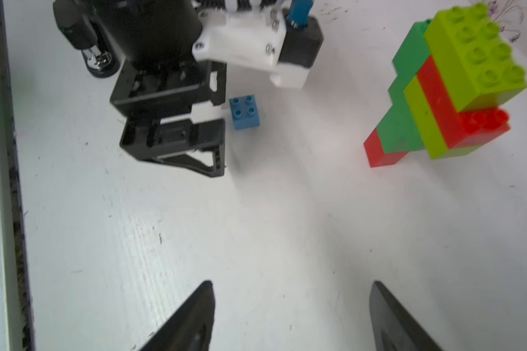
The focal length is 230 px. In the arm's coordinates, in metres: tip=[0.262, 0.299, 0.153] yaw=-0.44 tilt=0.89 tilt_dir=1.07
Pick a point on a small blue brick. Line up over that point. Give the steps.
Small blue brick: pixel (244, 111)
Spot straight below the gripper: (276, 284)
Offset right in the picture ≈ -0.044 m
Offset up in the picture ≈ 0.178 m
Picture right, in the arm's axes = (cos(yaw), sin(yaw)) = (cos(-0.44), sin(-0.44)) = (0.905, -0.426)
Picture up, in the arm's axes = (-sin(yaw), cos(yaw)) = (0.426, 0.905)
Move = offset right × picture right + offset up × picture up = -0.044 × (0.905, -0.426) + 0.178 × (0.426, 0.905) = (0.036, 0.180) m
New position = tip + move = (0.262, 0.299) + (0.036, 0.180) = (0.298, 0.479) m
Distance to move = √(0.036² + 0.180²) = 0.184 m
Lined up to begin with (within 0.02 m)? 0.184 ≥ 0.02, so no
